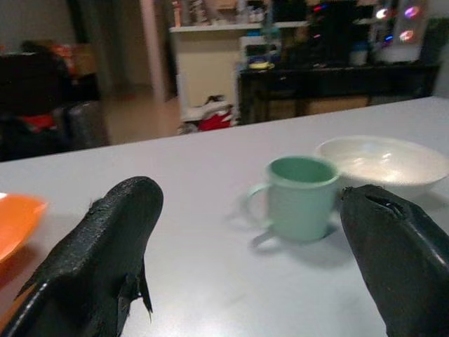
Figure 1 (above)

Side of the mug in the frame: right.
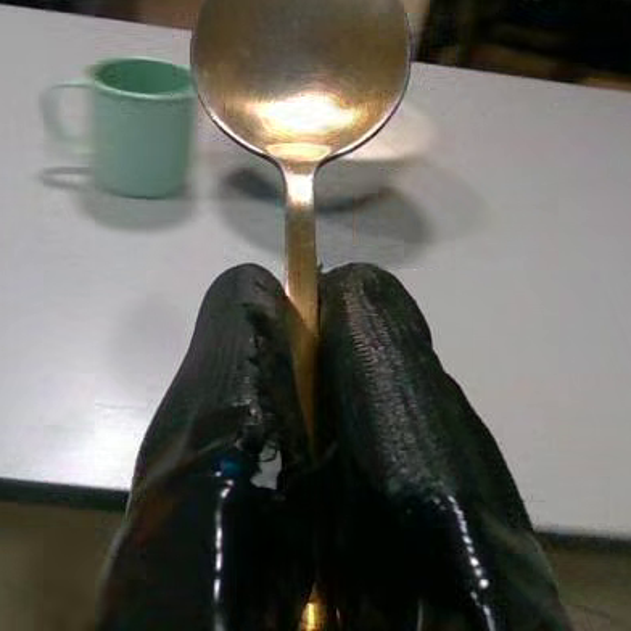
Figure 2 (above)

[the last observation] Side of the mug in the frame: left.
